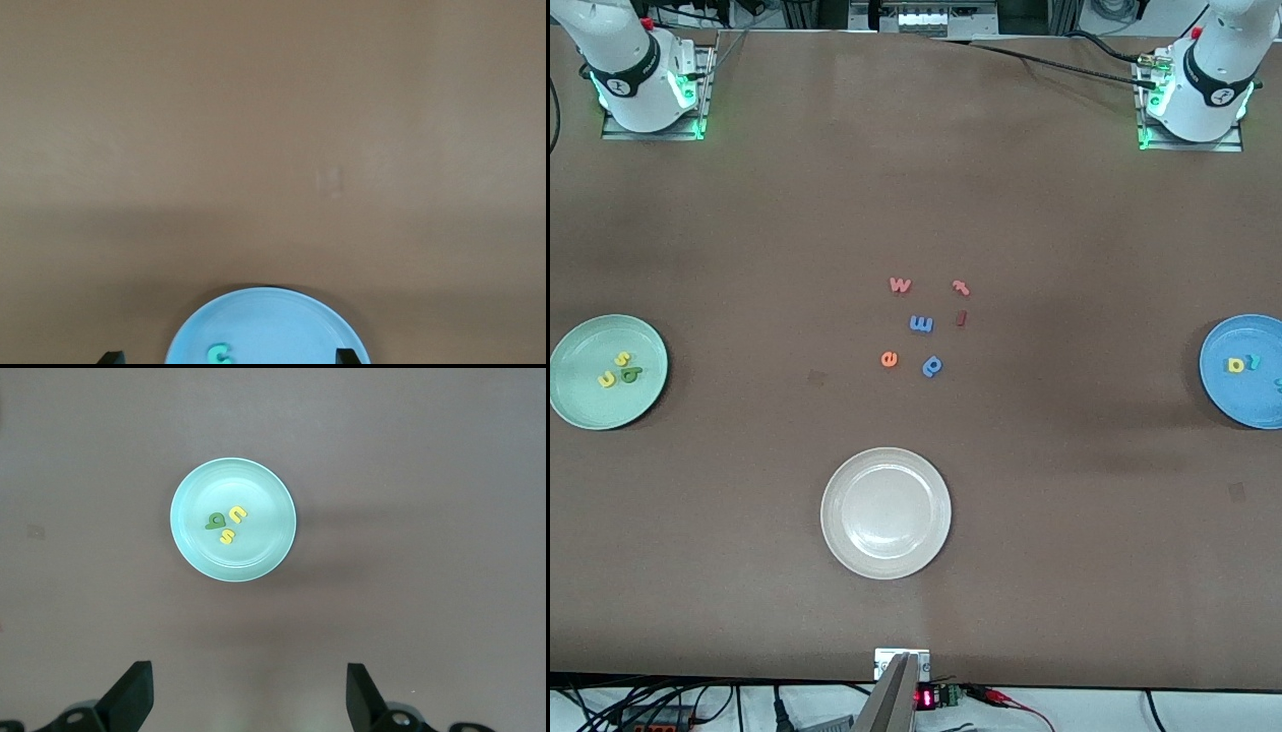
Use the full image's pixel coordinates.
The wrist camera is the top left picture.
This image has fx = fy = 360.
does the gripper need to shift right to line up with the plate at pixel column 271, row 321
yes
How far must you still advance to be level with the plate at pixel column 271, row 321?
7.0 inches
